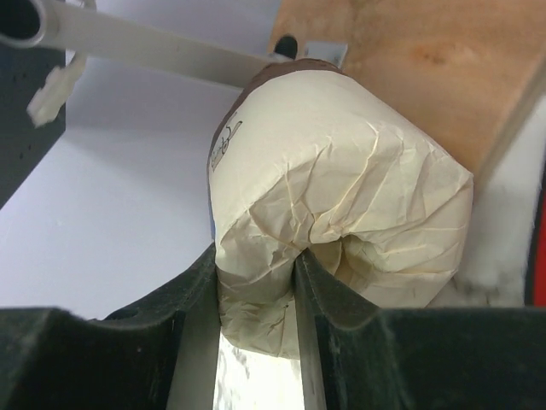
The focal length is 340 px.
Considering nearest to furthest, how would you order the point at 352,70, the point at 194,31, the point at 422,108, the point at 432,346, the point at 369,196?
1. the point at 432,346
2. the point at 369,196
3. the point at 422,108
4. the point at 352,70
5. the point at 194,31

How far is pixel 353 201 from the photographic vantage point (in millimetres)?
118

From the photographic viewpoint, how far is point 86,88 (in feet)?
1.57

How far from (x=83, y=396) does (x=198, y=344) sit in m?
0.05

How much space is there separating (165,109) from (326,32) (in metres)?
0.29

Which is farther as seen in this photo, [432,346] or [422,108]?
[422,108]

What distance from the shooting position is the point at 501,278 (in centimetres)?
15.3

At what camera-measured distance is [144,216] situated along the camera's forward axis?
538 millimetres

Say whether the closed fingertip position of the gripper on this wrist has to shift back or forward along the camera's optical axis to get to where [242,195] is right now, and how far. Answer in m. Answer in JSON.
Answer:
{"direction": "back", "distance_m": 0.033}

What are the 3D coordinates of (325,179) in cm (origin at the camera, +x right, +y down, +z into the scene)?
(1.7, -0.9, 11.2)

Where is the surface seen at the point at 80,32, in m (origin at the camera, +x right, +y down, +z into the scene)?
(-0.136, -0.121, 0.231)

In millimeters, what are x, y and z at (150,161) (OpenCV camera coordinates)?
(-197, -72, 527)

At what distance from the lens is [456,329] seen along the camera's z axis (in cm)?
3.2

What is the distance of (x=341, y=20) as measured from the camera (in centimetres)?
31.6

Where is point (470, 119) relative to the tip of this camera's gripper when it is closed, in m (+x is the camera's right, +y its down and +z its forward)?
(0.106, -0.064, 0.021)

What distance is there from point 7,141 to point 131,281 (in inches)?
13.06

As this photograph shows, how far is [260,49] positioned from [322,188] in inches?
20.33

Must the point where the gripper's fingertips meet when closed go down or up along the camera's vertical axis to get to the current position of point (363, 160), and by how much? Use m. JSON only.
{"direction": "up", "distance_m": 0.035}

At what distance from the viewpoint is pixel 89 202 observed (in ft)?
1.66

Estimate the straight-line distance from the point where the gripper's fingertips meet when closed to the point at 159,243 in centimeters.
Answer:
44.7

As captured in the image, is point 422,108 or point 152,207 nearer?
point 422,108

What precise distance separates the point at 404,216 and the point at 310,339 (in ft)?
0.21

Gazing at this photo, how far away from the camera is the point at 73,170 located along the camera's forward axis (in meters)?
0.49

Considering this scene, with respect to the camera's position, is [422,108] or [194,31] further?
[194,31]

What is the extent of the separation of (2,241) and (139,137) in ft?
0.80

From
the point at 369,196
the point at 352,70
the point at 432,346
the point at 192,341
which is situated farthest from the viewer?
the point at 352,70

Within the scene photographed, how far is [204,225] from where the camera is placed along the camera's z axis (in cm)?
57.6
